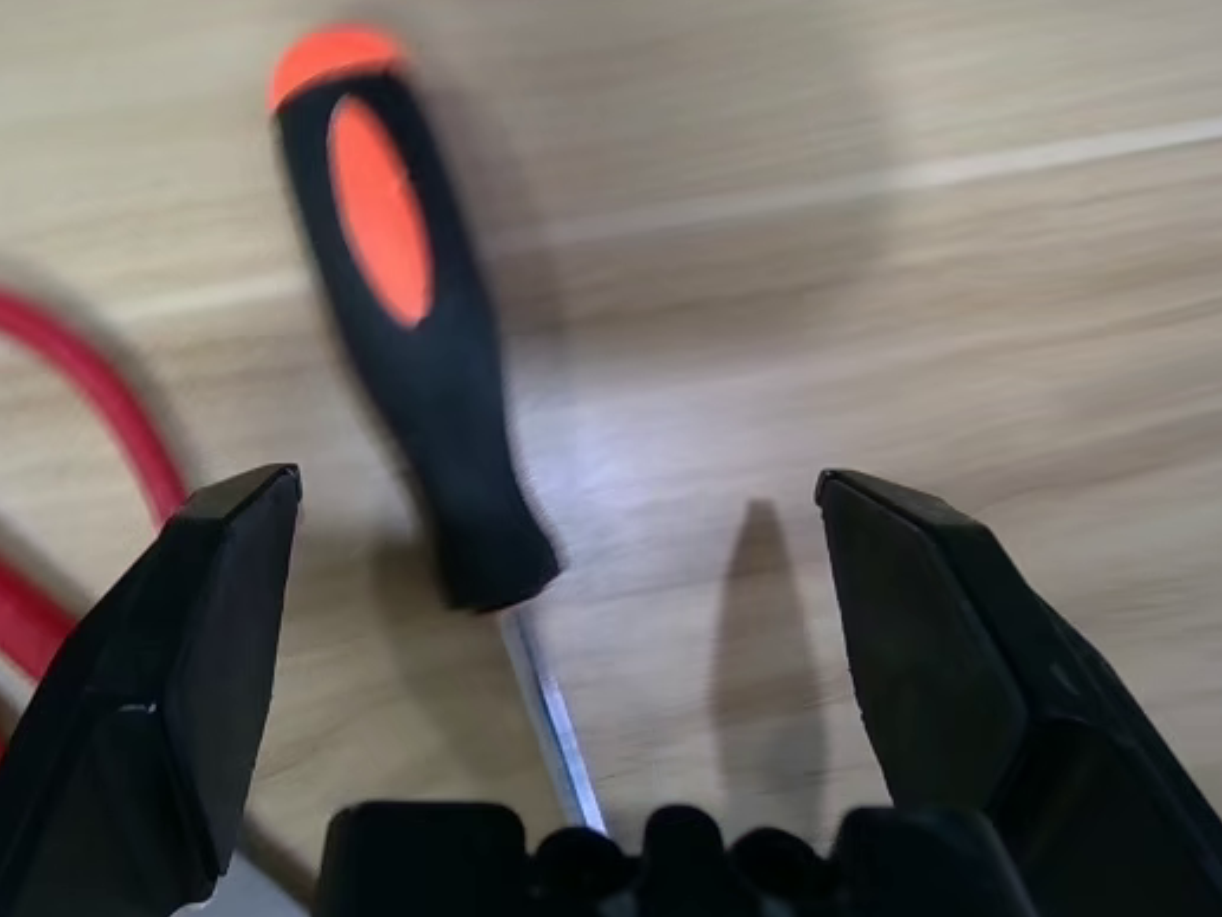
1. Grasp planning: width of the black-and-orange handle? I need it in inches.
roughly 0.9 inches
2. Work out how long the black-and-orange handle is. I need it in inches.
3.4 inches.
3. Give me the depth of the black-and-orange handle. I need it in inches.
Depth: 5.0 inches.
